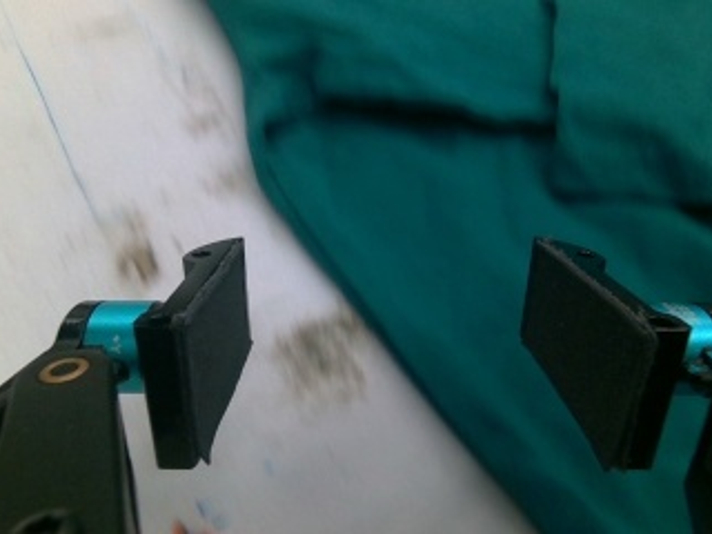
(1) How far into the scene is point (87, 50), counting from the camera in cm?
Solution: 22.2 cm
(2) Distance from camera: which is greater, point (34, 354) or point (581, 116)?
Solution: point (581, 116)
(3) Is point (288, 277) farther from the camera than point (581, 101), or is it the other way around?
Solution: point (581, 101)
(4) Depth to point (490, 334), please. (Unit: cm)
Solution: 13.3 cm
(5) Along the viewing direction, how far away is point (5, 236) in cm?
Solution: 15.2 cm
